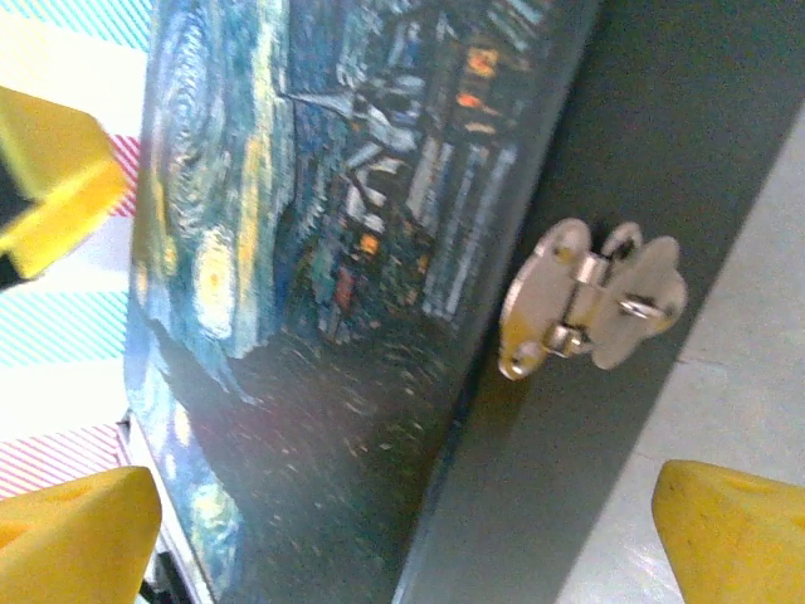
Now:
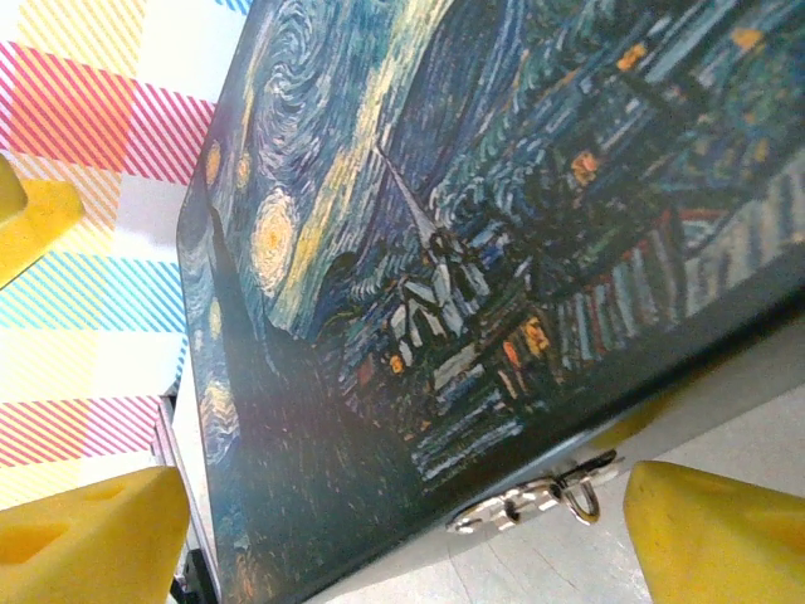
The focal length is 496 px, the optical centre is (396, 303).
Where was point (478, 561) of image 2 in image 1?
hidden
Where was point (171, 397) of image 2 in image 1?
[127, 421]
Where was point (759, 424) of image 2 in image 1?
hidden
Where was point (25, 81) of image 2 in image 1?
out of view
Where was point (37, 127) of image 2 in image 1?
out of view
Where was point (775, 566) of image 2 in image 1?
on the gripper
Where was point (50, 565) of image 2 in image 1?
on the gripper
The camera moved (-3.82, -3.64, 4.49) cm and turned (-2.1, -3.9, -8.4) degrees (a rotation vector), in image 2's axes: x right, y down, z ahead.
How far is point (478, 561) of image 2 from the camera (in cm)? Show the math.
Same point in image 1: hidden, so can't triangulate
Depth ≈ 18.3 cm
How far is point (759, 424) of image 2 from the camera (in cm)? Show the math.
Same point in image 1: hidden, so can't triangulate
Depth ≈ 11.7 cm
